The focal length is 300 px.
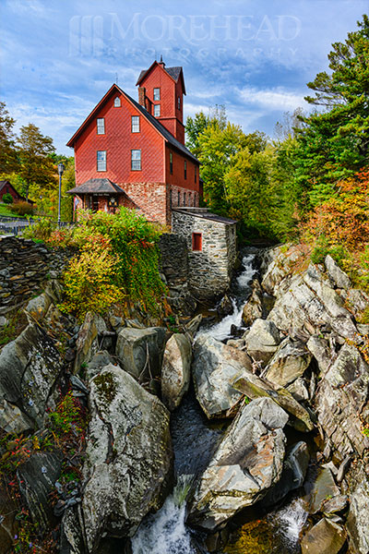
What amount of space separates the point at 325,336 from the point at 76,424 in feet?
28.7

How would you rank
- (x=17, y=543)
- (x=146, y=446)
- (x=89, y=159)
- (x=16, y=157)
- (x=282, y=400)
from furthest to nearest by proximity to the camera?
(x=16, y=157) > (x=89, y=159) > (x=282, y=400) > (x=146, y=446) > (x=17, y=543)

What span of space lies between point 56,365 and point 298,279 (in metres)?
10.9

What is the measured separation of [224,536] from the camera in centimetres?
650

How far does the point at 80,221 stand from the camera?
39.4 ft

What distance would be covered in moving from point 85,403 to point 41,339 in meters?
1.99

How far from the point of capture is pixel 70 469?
6.26 meters

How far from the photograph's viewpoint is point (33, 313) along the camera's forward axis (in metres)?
8.38

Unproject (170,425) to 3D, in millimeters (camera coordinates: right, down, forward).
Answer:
(-446, 4622, 9367)

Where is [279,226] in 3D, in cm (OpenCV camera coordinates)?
(652, -343, 2050)

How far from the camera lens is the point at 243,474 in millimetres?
6750

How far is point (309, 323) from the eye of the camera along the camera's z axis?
38.8 ft

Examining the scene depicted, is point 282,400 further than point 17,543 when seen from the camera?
Yes

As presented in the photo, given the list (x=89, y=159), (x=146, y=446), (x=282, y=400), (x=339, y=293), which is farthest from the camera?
(x=89, y=159)

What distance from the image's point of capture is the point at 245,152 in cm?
2761

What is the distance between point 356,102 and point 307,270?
7.79 meters

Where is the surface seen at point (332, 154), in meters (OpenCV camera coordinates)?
(7.49, -6.18, 15.17)

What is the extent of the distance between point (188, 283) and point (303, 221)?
331 inches

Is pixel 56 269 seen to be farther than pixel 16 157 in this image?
No

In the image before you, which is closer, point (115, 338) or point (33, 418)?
point (33, 418)

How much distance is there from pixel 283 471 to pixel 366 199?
11.5 meters

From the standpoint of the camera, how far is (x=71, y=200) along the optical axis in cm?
2531

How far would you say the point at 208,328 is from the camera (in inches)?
632
